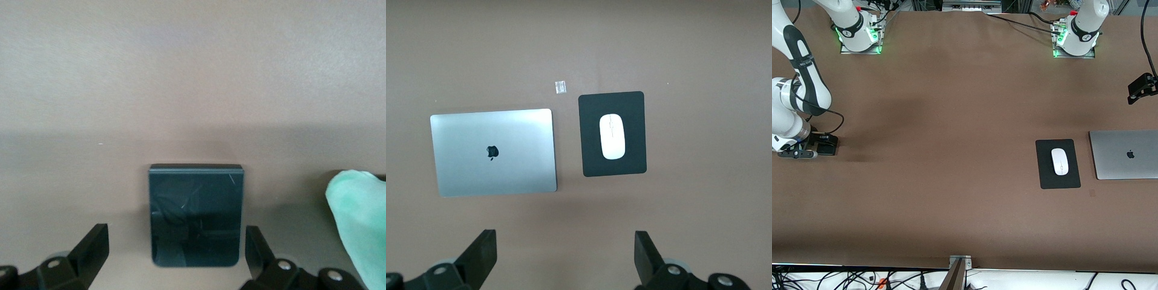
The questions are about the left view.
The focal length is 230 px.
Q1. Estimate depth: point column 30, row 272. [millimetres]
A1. Its depth is about 106 millimetres.

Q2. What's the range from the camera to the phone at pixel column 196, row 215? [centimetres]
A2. Its depth is about 17.7 centimetres.

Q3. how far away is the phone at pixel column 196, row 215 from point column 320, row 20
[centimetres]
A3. I get 17.0 centimetres.

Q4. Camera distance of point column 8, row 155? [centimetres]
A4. Approximately 18.6 centimetres.

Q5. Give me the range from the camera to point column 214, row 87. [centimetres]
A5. The camera is 17.7 centimetres from point column 214, row 87.

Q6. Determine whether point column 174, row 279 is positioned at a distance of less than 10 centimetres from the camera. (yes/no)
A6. No.

